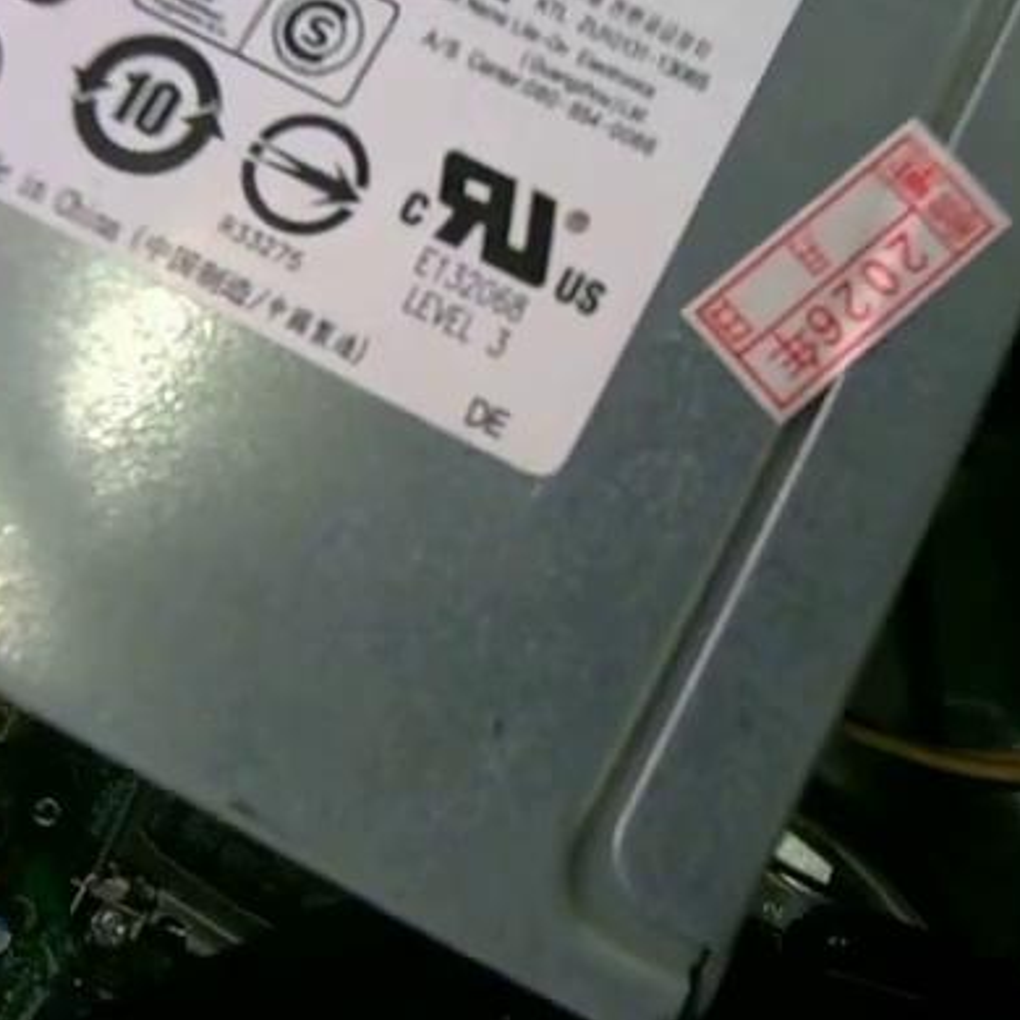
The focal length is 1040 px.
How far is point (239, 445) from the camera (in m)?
0.047
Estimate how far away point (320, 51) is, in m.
0.049
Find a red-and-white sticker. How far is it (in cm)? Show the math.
Position in the image: (819, 294)
Opposite edges: (731, 370), (963, 167)
Size in pixels = √((963 − 731)² + (370 − 167)²) = 308 px
Physical size ≈ 1.5 cm
Depth = focal length × physical size ÷ size in pixels = 1040 × 1.5 ÷ 308 = 5.1 cm
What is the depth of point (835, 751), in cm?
19.4
